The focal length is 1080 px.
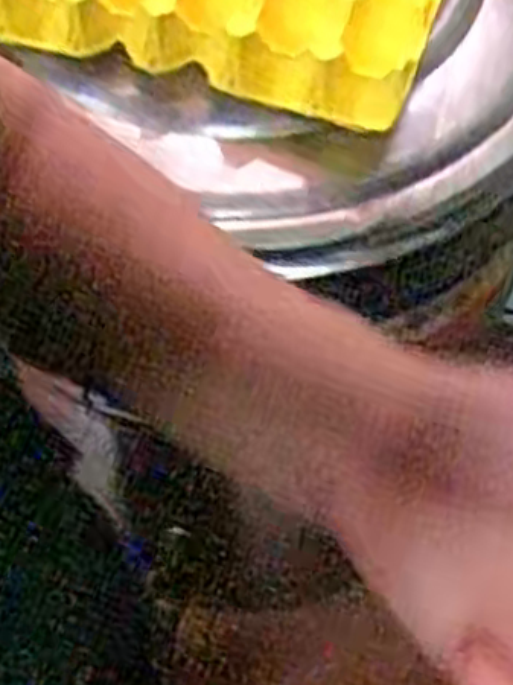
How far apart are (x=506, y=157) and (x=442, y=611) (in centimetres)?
41.0

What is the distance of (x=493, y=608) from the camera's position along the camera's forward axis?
0.976 feet

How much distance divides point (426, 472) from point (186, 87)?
1.213ft

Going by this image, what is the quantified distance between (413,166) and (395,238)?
42 millimetres

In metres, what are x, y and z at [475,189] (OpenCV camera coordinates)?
(0.130, -0.092, 0.642)

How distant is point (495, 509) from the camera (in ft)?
0.989

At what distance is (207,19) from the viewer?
60.9 cm

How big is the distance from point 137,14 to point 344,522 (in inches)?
15.52

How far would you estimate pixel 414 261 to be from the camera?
63.2 centimetres

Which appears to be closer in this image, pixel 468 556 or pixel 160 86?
pixel 468 556

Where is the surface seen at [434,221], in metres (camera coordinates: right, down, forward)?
(0.104, -0.071, 0.630)

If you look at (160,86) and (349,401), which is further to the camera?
(160,86)

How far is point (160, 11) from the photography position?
24.16 inches

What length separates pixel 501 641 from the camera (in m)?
0.295

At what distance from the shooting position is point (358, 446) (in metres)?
0.320

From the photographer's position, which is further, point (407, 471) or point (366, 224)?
point (366, 224)

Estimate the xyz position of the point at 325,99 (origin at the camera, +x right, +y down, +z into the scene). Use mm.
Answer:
(38, -137, 600)

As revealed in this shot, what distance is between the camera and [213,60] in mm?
609

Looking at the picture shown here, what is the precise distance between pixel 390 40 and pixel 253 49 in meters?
0.077

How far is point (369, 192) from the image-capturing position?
61.4 cm

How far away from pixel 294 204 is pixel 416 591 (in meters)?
0.345
